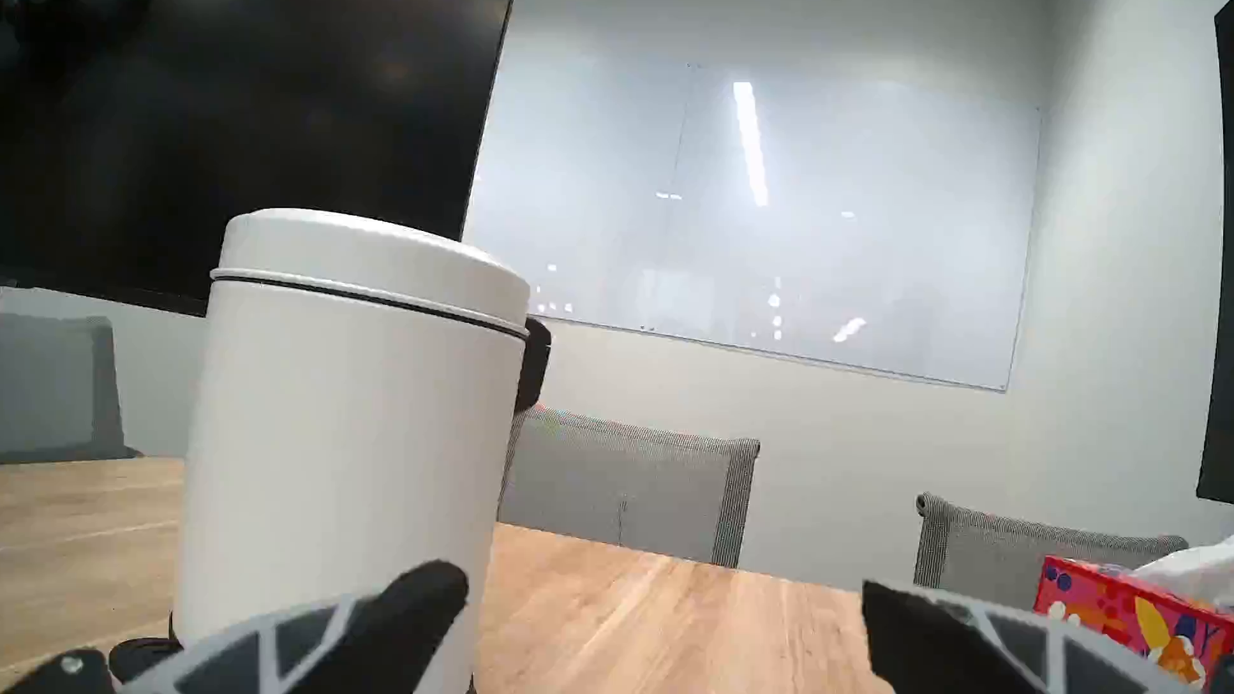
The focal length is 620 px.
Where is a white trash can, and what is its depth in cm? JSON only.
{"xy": [364, 344], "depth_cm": 26.4}
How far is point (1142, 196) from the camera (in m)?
1.524
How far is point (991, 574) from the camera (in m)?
0.860
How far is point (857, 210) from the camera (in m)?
2.494
